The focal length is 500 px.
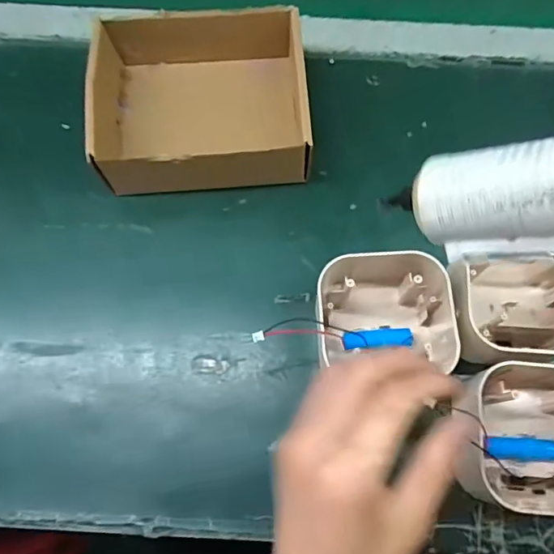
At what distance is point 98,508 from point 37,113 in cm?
32.7

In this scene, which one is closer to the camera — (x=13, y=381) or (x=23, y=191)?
(x=13, y=381)

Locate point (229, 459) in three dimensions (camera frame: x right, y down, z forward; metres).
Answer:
(-0.034, 0.130, 0.358)

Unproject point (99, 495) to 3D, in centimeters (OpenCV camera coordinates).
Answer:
(-12.1, 14.8, 34.3)

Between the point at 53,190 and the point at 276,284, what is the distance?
20.0 cm

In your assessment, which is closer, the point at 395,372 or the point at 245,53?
the point at 395,372

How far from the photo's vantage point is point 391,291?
0.392 m

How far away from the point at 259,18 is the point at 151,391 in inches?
12.22

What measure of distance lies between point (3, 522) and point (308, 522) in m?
0.239

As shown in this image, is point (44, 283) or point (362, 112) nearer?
point (44, 283)

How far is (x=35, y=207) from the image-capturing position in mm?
414

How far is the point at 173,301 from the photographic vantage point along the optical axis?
0.396 meters

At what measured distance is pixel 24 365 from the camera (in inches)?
14.78

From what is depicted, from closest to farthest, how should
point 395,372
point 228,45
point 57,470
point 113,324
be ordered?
point 395,372 → point 57,470 → point 113,324 → point 228,45

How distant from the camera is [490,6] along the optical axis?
2.058 ft

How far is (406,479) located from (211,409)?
0.575 feet

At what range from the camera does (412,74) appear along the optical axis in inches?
18.03

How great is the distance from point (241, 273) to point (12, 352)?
18.1 cm

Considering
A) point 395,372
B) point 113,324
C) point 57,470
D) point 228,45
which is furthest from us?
point 228,45

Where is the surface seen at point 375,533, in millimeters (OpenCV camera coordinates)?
(43, 111, 216)

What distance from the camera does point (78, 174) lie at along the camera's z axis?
16.75 inches

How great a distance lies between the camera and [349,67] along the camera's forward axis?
0.453m

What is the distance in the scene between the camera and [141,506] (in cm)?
34.4
